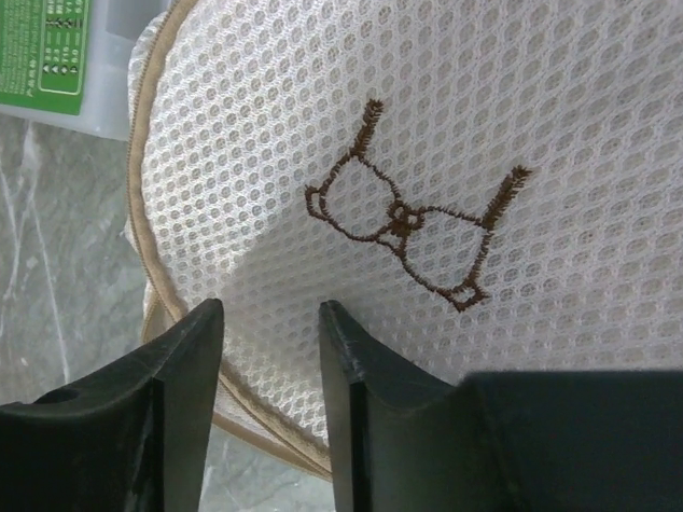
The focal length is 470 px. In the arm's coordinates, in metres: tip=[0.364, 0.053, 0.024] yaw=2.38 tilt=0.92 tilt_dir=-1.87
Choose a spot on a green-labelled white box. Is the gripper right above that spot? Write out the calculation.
Green-labelled white box: pixel (29, 59)
Where the gripper would land: (271, 309)
Offset right in the image ~ -0.073 m
Offset up in the image ~ 0.081 m
Image right, in the arm's axes = (cos(yaw), sin(yaw)) = (cos(2.38), sin(2.38)) = (-0.724, 0.690)
Image up, in the arm's axes = (-sin(yaw), cos(yaw)) = (-0.690, -0.724)
Move = offset right * image right + offset up * image up = -0.073 * (-0.724, 0.690) + 0.081 * (-0.690, -0.724) = (-0.003, -0.109) m
Target = tip + move = (0.364, 0.053) + (-0.003, -0.109) = (0.361, -0.056) m
Distance to move = sqrt((-0.003)**2 + (-0.109)**2) = 0.109 m
Lined up (within 0.02 m)? 0.109 >= 0.02, so no
